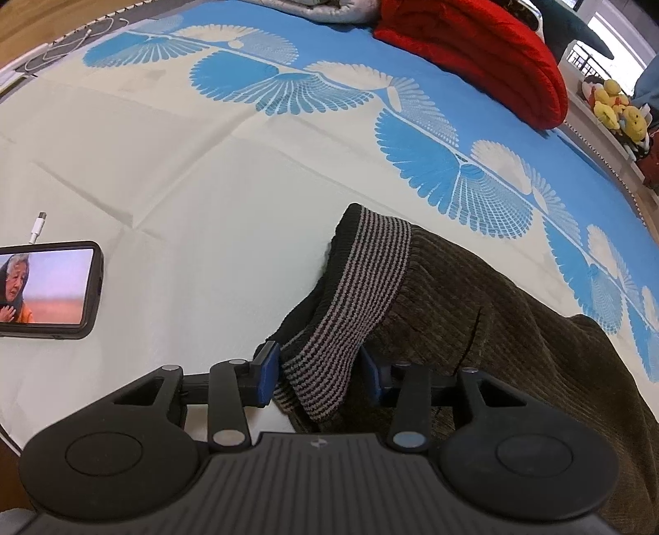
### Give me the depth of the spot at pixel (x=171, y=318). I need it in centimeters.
19.4

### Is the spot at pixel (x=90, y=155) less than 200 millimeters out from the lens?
No.

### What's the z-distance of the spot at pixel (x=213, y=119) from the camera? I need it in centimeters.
30.0

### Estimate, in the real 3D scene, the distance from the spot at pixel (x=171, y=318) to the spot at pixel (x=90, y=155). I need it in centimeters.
21.7

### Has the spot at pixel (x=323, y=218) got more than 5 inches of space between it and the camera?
Yes.

